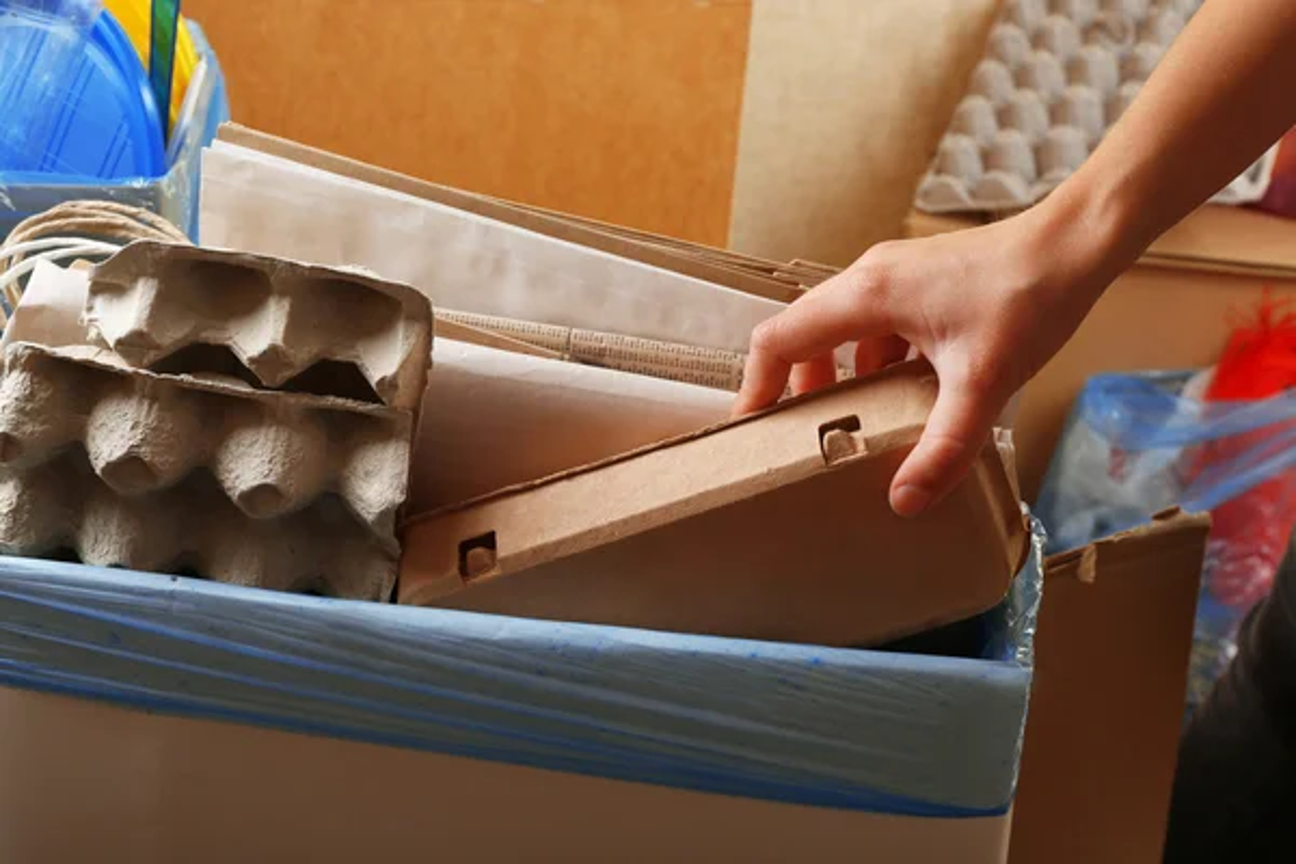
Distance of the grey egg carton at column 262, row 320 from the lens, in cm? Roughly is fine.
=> 66 centimeters
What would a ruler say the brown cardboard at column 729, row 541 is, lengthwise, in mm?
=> 215 millimeters
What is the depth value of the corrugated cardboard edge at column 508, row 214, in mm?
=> 811 millimeters
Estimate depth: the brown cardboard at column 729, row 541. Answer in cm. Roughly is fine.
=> 66 centimeters
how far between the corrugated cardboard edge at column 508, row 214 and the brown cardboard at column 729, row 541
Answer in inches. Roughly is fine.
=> 8 inches
